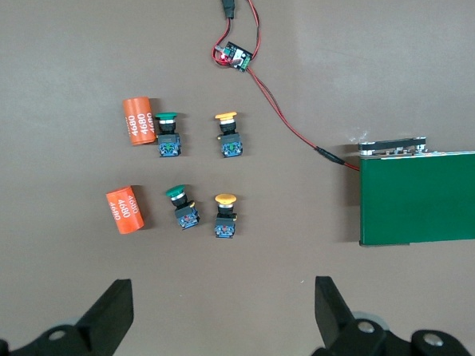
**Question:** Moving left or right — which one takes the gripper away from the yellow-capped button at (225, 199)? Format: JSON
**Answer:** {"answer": "right"}

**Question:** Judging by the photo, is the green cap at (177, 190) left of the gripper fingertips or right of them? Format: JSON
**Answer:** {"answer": "left"}

